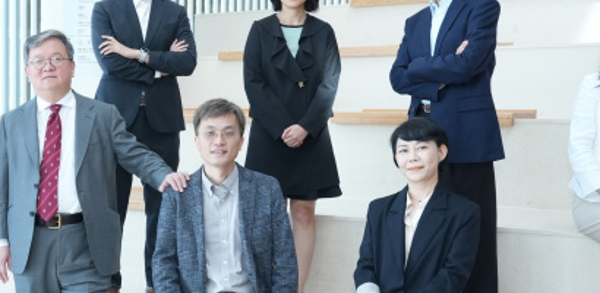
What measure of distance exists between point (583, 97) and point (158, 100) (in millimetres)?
1381

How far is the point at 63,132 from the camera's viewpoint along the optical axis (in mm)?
2984

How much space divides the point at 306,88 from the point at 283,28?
0.22m

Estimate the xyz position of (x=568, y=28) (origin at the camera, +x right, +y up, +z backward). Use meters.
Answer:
(1.30, 0.57, -5.14)

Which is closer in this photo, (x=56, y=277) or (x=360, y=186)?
(x=56, y=277)

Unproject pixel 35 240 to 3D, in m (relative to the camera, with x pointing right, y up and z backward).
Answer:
(-0.79, -0.28, -2.93)

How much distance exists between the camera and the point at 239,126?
285cm

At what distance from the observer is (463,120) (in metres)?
3.12

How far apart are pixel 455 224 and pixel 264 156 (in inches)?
33.8

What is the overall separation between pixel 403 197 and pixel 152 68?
1.07 m

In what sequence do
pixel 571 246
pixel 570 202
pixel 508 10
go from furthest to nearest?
pixel 508 10, pixel 570 202, pixel 571 246

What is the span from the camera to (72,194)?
9.69 feet

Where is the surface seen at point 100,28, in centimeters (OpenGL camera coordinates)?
(-69, 41, -346)

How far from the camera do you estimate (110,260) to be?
2959 millimetres

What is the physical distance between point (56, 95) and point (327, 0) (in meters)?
4.10

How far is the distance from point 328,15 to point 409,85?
8.22 feet

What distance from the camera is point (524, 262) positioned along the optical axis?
3.39 m

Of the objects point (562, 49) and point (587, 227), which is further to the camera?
point (562, 49)

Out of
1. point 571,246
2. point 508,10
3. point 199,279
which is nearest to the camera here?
point 199,279

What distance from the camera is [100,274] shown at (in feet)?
9.78

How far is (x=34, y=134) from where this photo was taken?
2960 mm

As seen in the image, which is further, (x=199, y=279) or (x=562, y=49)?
(x=562, y=49)

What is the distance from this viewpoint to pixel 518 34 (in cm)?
529
